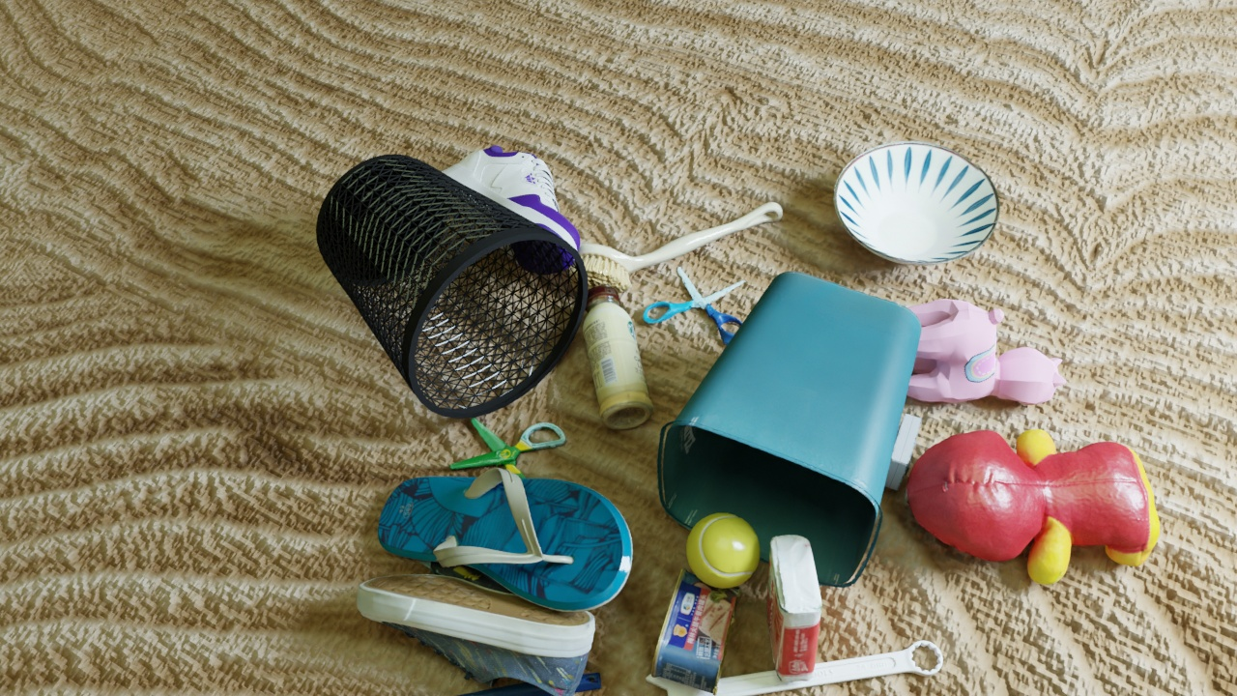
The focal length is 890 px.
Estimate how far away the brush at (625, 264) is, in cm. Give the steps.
Edges: (582, 259), (782, 215)
True size across the view ≈ 24.0 cm
Size in the image = sqrt((782 - 582)^2 + (259 - 215)^2) = 205 px
Depth = focal length * true size / size in the image = 890 * 24.0 / 205 = 104.2 cm
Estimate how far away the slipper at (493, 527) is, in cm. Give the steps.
Edges: (392, 491), (630, 574)
True size across the view ≈ 23.4 cm
Size in the image = sqrt((630 - 392)^2 + (574 - 491)^2) = 252 px
Depth = focal length * true size / size in the image = 890 * 23.4 / 252 = 82.6 cm
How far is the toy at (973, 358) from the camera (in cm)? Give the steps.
Edges: (910, 379), (1065, 381)
True size across the view ≈ 15.6 cm
Size in the image = sqrt((1065 - 910)^2 + (381 - 379)^2) = 155 px
Depth = focal length * true size / size in the image = 890 * 15.6 / 155 = 89.6 cm
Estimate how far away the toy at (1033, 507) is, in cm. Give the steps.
Edges: (909, 507), (1156, 507)
True size across the view ≈ 22.8 cm
Size in the image = 1156 - 909 = 247 px
Depth = focal length * true size / size in the image = 890 * 22.8 / 247 = 82.2 cm
